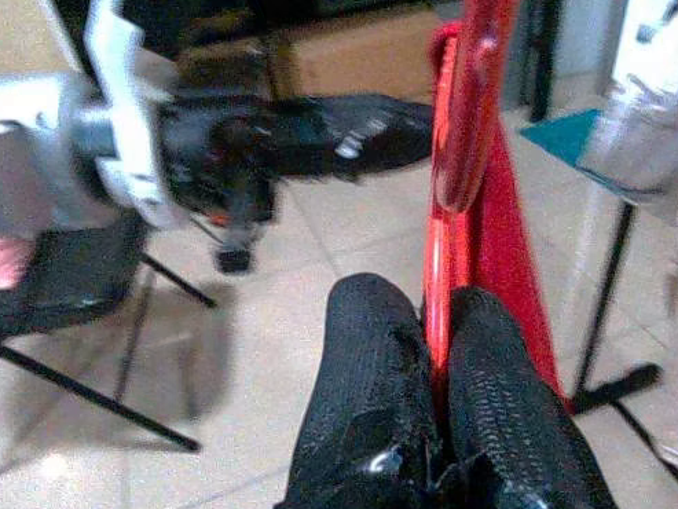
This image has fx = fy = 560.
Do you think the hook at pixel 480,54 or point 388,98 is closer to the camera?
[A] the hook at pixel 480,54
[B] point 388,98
[A]
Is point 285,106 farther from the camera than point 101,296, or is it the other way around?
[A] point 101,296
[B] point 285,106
[A]
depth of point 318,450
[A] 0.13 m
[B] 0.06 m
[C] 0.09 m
[B]
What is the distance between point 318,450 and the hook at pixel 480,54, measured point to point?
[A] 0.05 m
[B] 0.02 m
[A]
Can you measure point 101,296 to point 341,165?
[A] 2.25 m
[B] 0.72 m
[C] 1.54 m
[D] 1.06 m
[B]
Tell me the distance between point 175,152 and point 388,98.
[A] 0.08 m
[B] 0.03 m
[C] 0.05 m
[A]
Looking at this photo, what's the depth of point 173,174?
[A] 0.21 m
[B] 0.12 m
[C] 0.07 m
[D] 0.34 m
[A]
